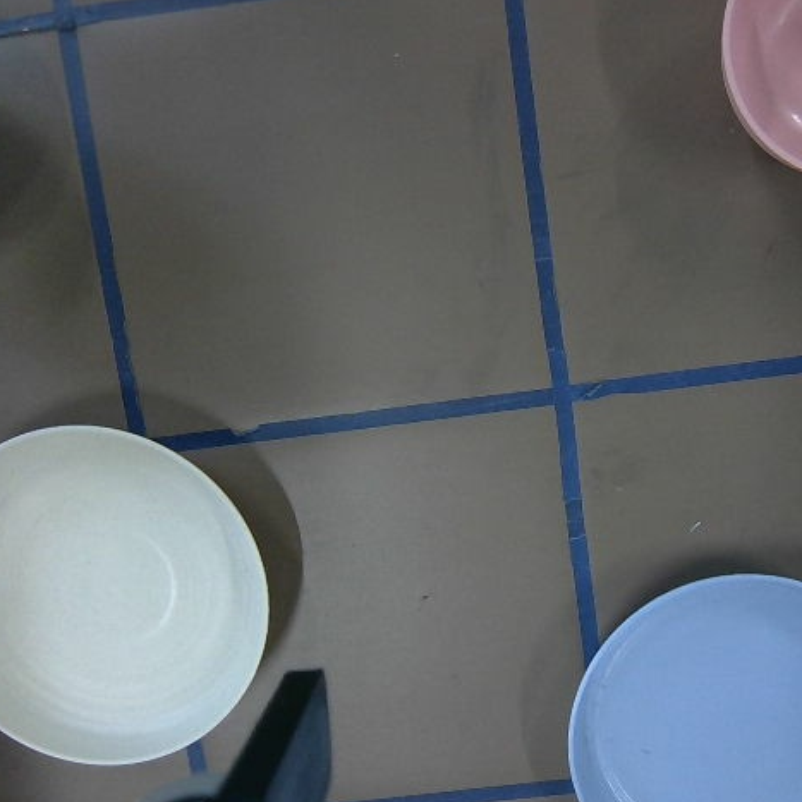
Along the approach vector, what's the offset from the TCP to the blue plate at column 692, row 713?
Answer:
Approximately 0.30 meters
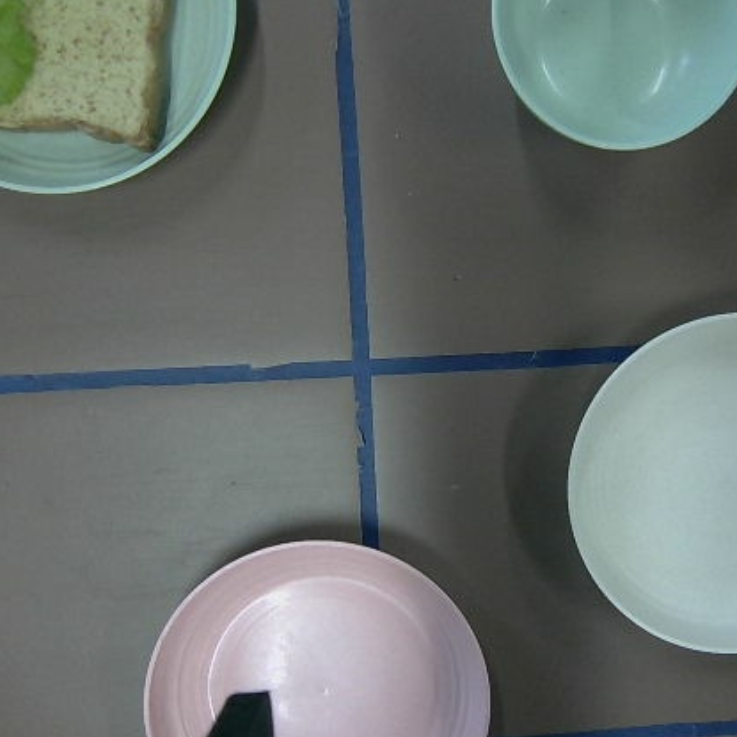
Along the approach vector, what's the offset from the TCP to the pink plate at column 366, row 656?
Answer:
Approximately 0.34 meters
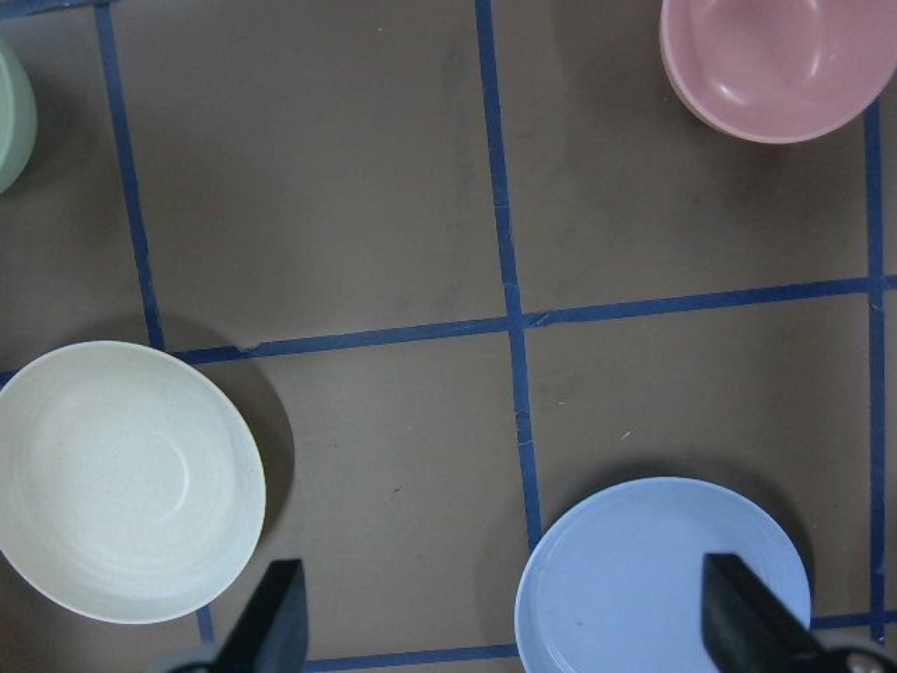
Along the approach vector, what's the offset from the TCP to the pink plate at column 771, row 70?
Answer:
Approximately 0.26 meters
